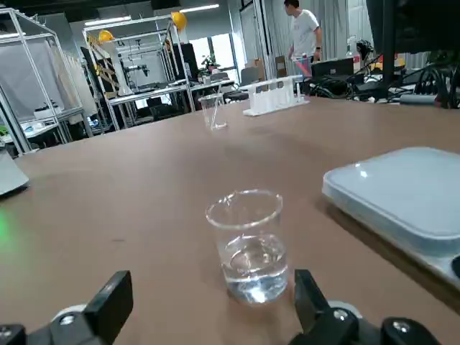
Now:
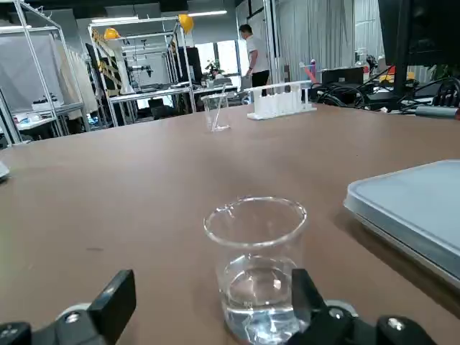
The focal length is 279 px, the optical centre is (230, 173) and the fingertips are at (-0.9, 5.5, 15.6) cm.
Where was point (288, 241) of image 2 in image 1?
[270, 220]
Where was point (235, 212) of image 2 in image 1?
[230, 203]
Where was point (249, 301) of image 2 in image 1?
[245, 270]
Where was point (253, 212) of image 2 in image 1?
[243, 202]
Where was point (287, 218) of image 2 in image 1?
[268, 204]
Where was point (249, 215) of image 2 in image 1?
[240, 204]
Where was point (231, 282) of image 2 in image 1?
[231, 257]
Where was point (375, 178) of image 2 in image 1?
[347, 167]
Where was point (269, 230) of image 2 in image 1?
[256, 214]
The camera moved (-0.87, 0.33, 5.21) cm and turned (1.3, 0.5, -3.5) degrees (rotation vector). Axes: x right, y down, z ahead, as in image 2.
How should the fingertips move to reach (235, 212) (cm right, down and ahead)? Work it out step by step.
Same point in image 1: (230, 203)
Lens distortion: small, but there's too little parallax to triangulate reliably
Depth by eye ≈ 17.3 cm
Right of the camera = (x - centre x) × depth / focal length = (235 - 230) × 17.3 / 279 = 0.3 cm
Down from the camera = (y - centre y) × depth / focal length = (212 - 173) × 17.3 / 279 = 2.4 cm
From the fingertips = (right, down, depth) - fingertips = (0.3, 2.4, 17.3) - (-0.9, 5.5, 15.6) = (1.2, -3.1, 1.7) cm
Between the fingers? no
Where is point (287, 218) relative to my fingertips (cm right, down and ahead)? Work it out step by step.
Same point in image 1: (268, 204)
Lens distortion: small
With the camera's turn undone = (268, 204) rotated by (-1.3, -0.5, 3.5) degrees = (263, 213)
Disparity in x = 263 - 287 = -24 px
Pixels from centre = 263 - 230 = 33 px
Depth = (focal length × move right - pixels from centre × move ahead) / disparity = (279 × (-0.87) - 33 × 5.21) / (-24) = (-242.73 - 171.93) / (-24) = -414.66 / (-24) = 17.3 cm
Right of the camera = (x - centre x) × depth / focal length = (287 - 230) × 17.3 / 279 = 3.5 cm
Down from the camera = (y - centre y) × depth / focal length = (218 - 173) × 17.3 / 279 = 2.8 cm
From the fingertips = (right, down, depth) - fingertips = (3.5, 2.8, 17.3) - (-0.9, 5.5, 15.6) = (4.4, -2.7, 1.7) cm
Between the fingers? no
